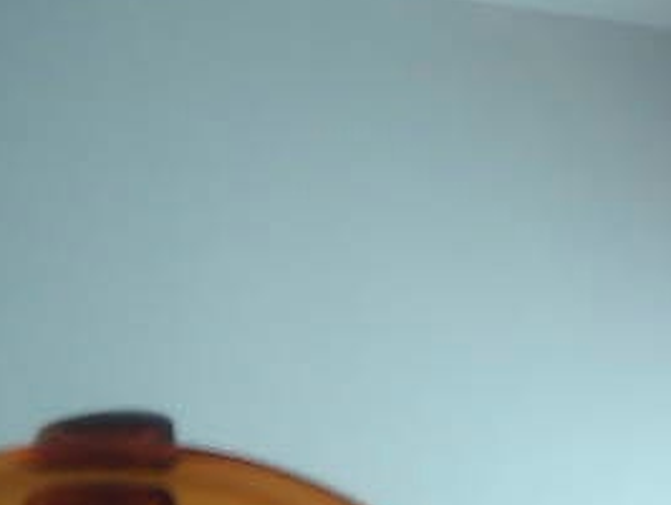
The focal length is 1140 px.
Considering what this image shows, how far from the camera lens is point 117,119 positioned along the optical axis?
204.6cm

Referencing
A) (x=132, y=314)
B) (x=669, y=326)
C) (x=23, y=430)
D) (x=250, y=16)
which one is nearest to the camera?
(x=23, y=430)

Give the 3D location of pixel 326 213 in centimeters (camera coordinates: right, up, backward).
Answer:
(-1.6, 6.8, -201.0)

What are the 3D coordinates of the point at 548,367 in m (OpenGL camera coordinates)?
(0.349, -0.190, -1.912)

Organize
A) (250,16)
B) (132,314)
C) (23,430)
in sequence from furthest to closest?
1. (250,16)
2. (132,314)
3. (23,430)

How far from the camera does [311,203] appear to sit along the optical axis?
2016mm

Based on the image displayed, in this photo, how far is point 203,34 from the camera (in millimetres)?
2194

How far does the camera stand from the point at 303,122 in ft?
6.94

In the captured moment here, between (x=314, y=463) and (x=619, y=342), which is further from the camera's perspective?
(x=619, y=342)

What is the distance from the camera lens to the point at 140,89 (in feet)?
6.87

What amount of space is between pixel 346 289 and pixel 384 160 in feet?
0.95

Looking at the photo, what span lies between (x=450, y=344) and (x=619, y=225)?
1.365ft

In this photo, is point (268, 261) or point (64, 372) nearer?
point (64, 372)

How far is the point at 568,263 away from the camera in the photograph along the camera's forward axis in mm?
2033

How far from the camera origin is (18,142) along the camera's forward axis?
6.494 ft

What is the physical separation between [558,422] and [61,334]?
31.75 inches

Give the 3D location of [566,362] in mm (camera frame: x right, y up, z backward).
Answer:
(380, -183, -1923)

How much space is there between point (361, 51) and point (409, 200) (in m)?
0.35

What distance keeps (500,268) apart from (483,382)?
0.23 m

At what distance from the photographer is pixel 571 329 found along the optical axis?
1960mm

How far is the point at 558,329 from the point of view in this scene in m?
1.96

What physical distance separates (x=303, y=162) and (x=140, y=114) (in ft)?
1.01
